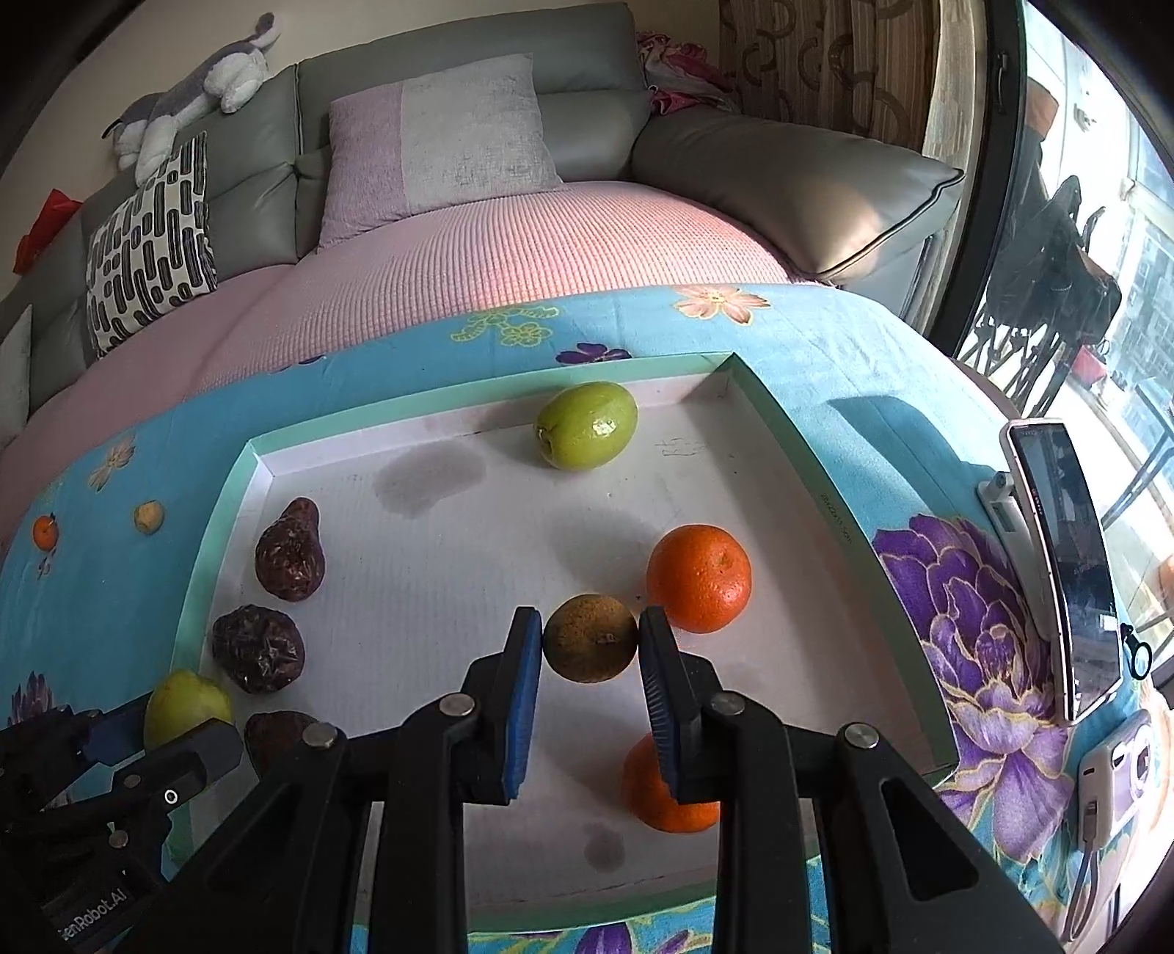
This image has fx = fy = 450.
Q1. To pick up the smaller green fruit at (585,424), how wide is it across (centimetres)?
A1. 4.8

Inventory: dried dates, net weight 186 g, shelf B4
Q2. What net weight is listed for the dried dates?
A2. The listed net weight is 186 g.

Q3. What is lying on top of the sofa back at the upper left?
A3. A grey and white plush toy

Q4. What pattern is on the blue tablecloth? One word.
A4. Floral

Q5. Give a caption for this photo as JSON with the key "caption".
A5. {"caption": "A gripper holds a small round brown fruit above a shallow tray of fruit in a living room"}

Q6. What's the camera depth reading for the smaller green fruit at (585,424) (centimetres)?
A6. 19.6

